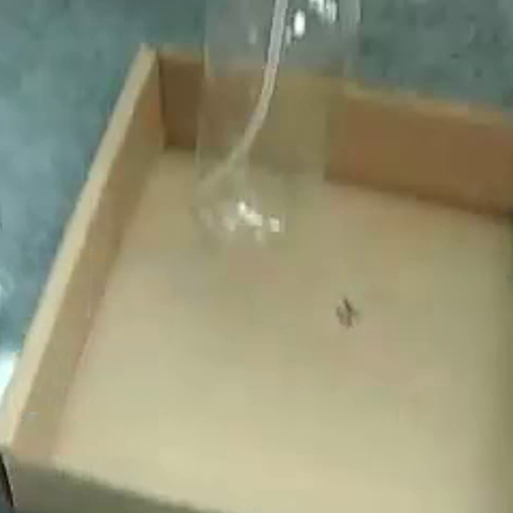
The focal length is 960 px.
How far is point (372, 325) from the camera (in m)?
0.308
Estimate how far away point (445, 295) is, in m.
0.316
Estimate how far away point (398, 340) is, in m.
0.306
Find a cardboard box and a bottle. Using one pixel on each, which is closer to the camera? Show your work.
Cardboard box: at (368, 402), depth: about 29.4 cm
Bottle: at (286, 1), depth: about 24.7 cm
Comparison: 24.7 < 29.4
Closer: bottle
